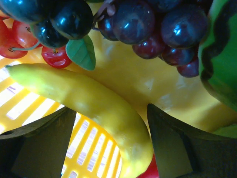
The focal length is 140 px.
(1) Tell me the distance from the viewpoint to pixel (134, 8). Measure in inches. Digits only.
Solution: 2.5
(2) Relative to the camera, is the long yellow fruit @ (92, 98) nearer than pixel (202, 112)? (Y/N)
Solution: Y.
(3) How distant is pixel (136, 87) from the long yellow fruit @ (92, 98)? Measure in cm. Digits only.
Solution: 4.4
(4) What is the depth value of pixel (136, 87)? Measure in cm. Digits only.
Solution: 13.5
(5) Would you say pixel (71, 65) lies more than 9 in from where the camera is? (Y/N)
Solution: N.
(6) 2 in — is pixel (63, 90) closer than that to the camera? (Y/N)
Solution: N.
